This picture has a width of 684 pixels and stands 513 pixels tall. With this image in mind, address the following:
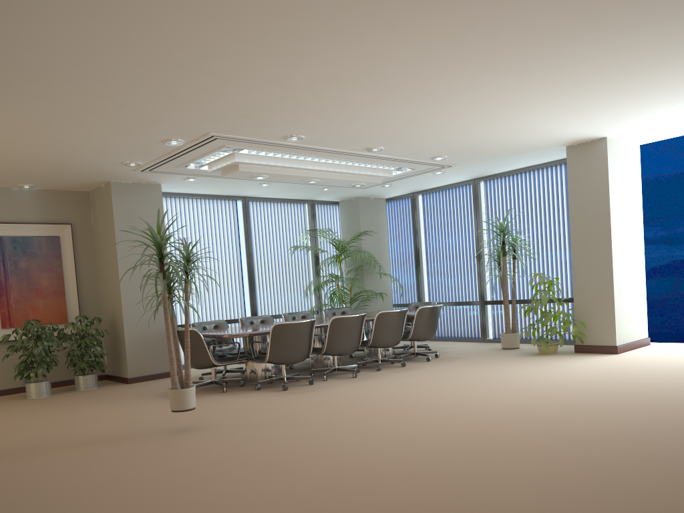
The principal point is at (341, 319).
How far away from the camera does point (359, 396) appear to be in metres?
6.57

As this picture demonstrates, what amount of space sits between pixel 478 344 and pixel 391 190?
135 inches

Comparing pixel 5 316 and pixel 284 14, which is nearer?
pixel 284 14

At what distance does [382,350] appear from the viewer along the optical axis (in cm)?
960

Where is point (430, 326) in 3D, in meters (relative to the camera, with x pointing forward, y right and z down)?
(9.01, 1.35, 0.11)

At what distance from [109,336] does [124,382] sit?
33.6 inches

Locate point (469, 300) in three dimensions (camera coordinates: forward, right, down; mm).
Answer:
(11385, 2472, -366)

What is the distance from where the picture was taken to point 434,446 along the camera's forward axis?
4.37m

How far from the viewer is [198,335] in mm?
7321

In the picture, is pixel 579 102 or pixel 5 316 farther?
pixel 5 316

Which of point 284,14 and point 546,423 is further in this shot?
point 546,423

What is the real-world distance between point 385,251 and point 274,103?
704 cm

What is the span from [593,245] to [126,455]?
22.5 feet

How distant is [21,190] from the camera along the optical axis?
8.79 metres

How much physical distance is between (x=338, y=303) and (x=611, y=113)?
20.8 ft

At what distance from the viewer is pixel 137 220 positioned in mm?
8994

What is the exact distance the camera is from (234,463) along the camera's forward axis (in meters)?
4.32

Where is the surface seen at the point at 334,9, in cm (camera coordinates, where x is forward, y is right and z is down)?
(386, -5, -203)

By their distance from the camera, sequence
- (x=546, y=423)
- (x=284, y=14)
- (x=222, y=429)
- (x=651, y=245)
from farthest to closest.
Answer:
(x=651, y=245)
(x=222, y=429)
(x=546, y=423)
(x=284, y=14)

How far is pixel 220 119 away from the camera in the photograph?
6069 millimetres

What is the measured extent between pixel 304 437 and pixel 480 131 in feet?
15.1

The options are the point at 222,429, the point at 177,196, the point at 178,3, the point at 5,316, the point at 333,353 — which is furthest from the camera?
the point at 177,196

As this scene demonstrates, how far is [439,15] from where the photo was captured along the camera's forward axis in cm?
405
